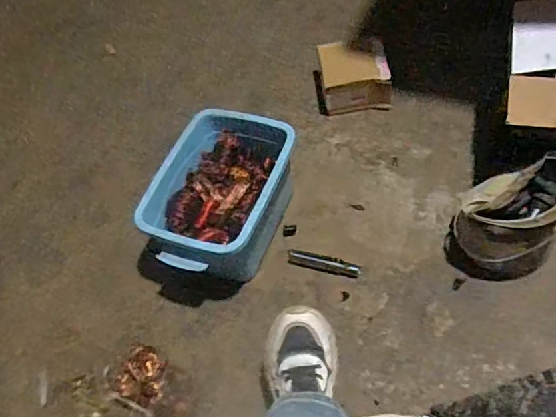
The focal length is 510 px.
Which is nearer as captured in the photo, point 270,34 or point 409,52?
point 409,52

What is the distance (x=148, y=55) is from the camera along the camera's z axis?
1214mm

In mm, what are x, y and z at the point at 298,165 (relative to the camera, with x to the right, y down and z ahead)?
(40, -83, 986)

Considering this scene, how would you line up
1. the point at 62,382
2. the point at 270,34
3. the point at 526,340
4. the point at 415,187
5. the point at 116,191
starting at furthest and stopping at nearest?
the point at 270,34
the point at 116,191
the point at 415,187
the point at 62,382
the point at 526,340

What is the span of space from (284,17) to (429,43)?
17.59 inches

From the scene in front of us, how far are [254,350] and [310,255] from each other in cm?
18.5

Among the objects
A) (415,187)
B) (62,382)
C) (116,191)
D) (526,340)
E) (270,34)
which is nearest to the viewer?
(526,340)

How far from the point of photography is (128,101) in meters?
1.156

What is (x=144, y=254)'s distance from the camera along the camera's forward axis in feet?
3.171

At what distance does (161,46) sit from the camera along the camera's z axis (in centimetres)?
122.9

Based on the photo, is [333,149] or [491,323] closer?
[491,323]

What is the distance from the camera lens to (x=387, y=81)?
0.996 metres

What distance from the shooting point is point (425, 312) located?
0.796 metres

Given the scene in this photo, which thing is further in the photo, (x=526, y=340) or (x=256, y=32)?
(x=256, y=32)

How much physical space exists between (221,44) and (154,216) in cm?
53.8

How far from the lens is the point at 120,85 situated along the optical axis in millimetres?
1176

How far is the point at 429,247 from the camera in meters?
0.854

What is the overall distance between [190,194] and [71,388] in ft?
1.161

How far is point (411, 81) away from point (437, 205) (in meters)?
0.254

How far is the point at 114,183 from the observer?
1.064 m

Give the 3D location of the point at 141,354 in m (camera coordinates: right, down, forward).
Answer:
(-0.186, 0.199, 0.715)

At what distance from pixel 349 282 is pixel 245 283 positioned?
0.179m

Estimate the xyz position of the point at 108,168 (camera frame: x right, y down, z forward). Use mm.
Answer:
(-352, -84, 1092)
